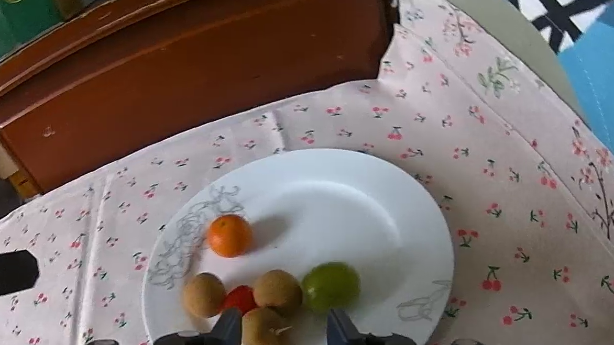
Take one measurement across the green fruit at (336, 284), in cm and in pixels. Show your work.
Physical size ≈ 3.1 cm
Edges: (304, 294), (359, 278)
Size in the image = √((359 − 304)² + (294 − 278)²) = 57 px
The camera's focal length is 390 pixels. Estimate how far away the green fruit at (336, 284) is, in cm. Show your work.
Distance = focal length × physical size / size in the image = 390 × 3.1 / 57 = 21.2 cm
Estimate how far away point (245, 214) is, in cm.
29.5
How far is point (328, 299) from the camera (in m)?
0.207
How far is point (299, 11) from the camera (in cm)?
32.2
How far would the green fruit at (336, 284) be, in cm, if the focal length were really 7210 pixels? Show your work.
Distance = focal length × physical size / size in the image = 7210 × 3.1 / 57 = 392.1 cm
